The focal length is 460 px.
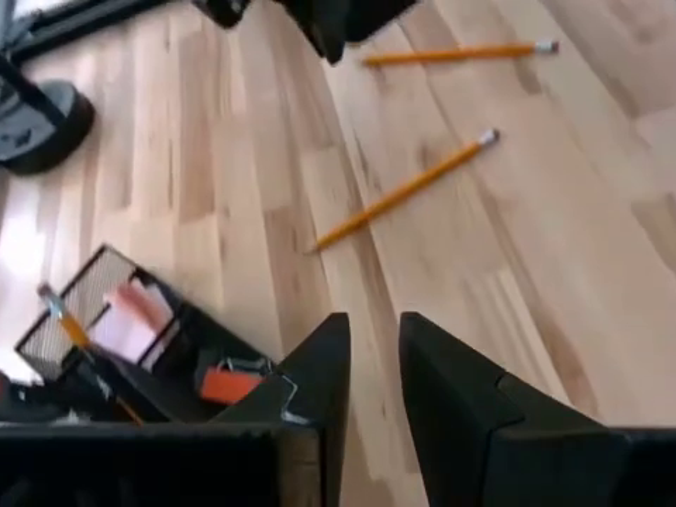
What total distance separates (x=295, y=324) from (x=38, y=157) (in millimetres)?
378

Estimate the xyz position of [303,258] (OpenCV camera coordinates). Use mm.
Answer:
(-29, 4, 384)

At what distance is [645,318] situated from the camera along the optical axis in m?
0.296

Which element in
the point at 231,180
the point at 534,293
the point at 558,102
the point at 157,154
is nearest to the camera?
the point at 534,293

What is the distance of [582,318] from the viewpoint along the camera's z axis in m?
0.306

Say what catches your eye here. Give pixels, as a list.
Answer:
- organizer [128,351]

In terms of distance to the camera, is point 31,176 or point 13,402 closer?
point 13,402

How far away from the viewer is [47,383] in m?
0.260

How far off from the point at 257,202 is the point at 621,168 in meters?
0.304

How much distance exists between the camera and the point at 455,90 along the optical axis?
42.4cm

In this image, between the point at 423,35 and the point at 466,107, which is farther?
the point at 423,35

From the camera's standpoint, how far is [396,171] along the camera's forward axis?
15.75 inches

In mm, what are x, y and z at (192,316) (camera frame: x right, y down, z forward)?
(-108, 47, 339)

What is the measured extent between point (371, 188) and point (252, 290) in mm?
134

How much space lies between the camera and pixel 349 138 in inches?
16.96

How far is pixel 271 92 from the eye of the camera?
1.605ft

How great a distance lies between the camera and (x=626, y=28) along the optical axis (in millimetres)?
406

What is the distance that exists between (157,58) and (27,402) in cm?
46.4
